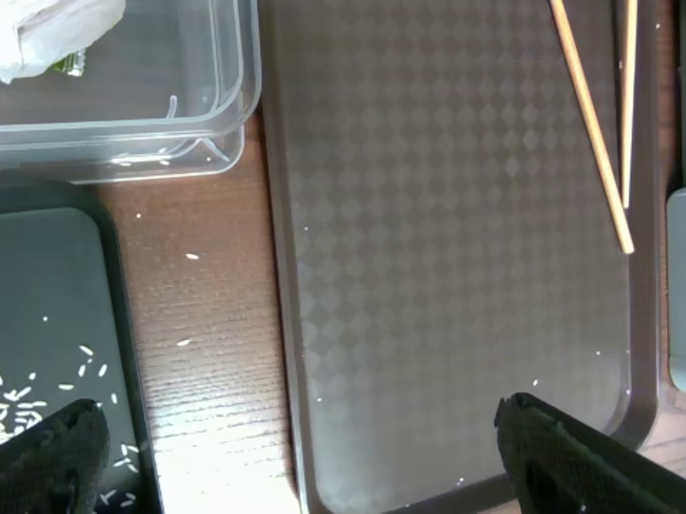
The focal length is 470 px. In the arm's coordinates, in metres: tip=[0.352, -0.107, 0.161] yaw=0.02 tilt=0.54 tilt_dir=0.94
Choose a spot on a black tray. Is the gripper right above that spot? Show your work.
Black tray: pixel (468, 293)
Where the gripper would land: (191, 308)
Gap right in the image ≈ 0.182 m
Gap up in the image ≈ 0.002 m
Image right, in the arm's axes = (cos(yaw), sin(yaw)) = (cos(0.02), sin(0.02)) = (1.000, 0.020)
Image up, in the arm's axes = (-sin(yaw), cos(yaw)) = (-0.020, 1.000)
Move = gap right * image right + gap up * image up = 0.182 * (1.000, 0.020) + 0.002 * (-0.020, 1.000) = (0.182, 0.006) m
Goal = tip + move = (0.352, -0.107) + (0.182, 0.006) = (0.534, -0.101) m
Length of the move = sqrt(0.182^2 + 0.006^2) = 0.182 m
Lined up (within 0.02 m)? 0.182 >= 0.02, so no
